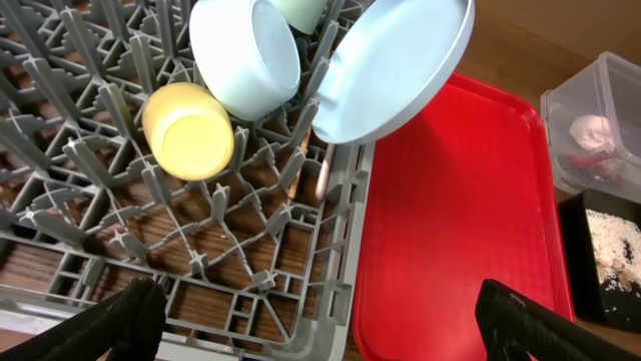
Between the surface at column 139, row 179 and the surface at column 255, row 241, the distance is 0.13 m.
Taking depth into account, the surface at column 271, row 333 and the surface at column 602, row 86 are 0.55 m apart.
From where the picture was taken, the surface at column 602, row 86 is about 0.46 m away.
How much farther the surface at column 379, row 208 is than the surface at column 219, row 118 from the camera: 0.15 m.
